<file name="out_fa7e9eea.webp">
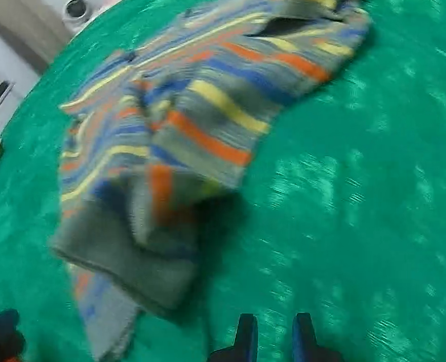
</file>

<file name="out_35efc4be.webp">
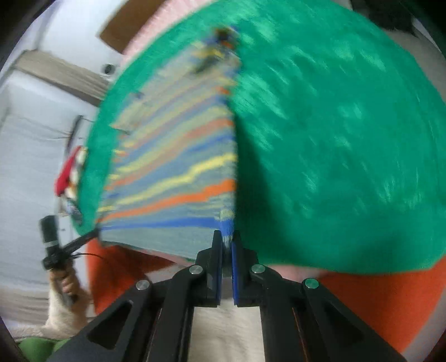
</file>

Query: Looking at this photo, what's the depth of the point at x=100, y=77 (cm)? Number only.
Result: 169.9
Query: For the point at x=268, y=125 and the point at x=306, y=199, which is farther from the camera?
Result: point at x=268, y=125
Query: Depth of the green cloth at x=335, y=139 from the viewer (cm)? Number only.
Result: 15.8
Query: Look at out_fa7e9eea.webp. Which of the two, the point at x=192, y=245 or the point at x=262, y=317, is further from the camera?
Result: point at x=192, y=245
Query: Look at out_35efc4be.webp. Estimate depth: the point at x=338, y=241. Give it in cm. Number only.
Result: 13.9
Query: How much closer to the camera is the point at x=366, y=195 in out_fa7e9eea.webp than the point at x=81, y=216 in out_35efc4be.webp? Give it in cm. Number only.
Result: 43.5
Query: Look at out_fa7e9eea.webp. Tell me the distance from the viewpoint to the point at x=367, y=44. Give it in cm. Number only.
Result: 23.6
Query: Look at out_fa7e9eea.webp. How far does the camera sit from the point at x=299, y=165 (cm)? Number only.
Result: 19.5
